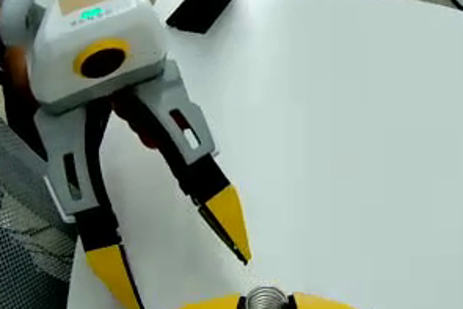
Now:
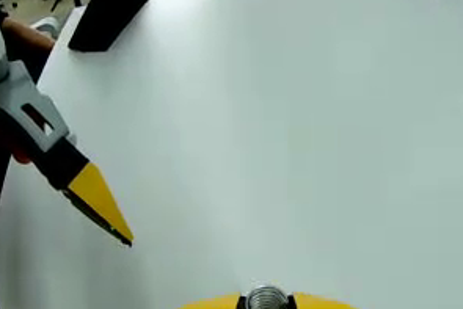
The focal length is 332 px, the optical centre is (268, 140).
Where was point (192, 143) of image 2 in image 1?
[283, 145]
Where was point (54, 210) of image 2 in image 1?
[150, 185]
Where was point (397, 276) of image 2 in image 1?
[431, 293]
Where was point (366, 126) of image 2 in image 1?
[430, 157]
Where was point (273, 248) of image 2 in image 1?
[342, 251]
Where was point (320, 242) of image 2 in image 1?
[379, 253]
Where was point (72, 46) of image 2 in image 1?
[170, 22]
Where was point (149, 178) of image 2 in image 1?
[244, 170]
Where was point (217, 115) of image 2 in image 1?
[306, 122]
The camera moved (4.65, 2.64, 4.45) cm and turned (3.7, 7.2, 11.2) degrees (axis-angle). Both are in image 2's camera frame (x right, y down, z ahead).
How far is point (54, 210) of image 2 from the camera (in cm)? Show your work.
In image 1: (150, 185)
Lens distortion: too large to triangulate
Estimated depth ≈ 23.7 cm
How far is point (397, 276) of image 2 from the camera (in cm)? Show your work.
In image 1: (431, 293)
Lens distortion: too large to triangulate
Estimated depth ≈ 21.9 cm
